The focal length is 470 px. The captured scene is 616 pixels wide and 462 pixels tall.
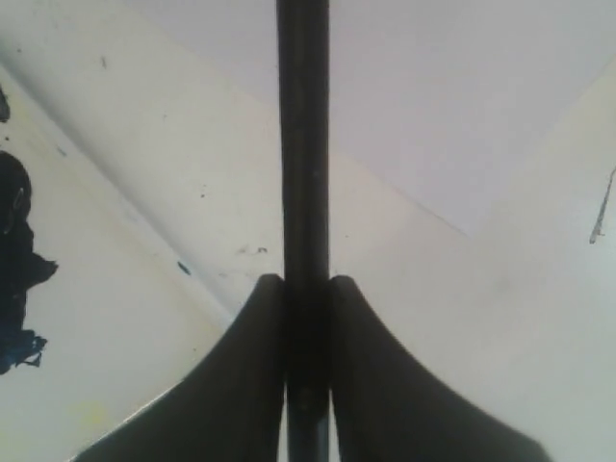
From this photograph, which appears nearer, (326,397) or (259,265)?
(326,397)

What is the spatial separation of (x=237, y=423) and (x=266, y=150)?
0.408 ft

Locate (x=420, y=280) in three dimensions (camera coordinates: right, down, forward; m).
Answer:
(0.047, 0.029, 0.198)

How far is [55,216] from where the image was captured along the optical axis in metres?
0.175

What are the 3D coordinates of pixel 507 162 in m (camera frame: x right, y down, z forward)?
(0.080, -0.019, 0.190)

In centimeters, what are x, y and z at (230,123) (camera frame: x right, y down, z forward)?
(-2.8, -3.2, 17.3)

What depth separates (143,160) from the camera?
174 millimetres

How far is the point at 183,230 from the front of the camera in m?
0.182

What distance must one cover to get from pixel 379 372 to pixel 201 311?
0.420ft

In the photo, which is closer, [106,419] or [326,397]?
[326,397]

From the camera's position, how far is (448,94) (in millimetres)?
180

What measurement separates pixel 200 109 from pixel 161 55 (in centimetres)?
2.2

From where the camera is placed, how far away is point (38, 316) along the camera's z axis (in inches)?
7.25

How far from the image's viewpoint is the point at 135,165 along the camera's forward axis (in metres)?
0.174

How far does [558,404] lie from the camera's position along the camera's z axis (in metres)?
0.226

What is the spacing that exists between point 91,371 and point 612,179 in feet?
0.744

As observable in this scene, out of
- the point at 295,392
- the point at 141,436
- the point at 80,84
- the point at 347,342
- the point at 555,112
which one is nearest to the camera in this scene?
the point at 141,436

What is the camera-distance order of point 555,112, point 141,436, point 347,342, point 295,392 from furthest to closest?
point 555,112 > point 295,392 > point 347,342 > point 141,436

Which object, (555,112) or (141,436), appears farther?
(555,112)

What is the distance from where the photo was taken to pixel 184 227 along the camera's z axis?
0.182 meters

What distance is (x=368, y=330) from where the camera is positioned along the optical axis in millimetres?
89

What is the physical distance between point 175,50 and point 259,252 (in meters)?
0.080

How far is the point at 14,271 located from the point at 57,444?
0.254ft
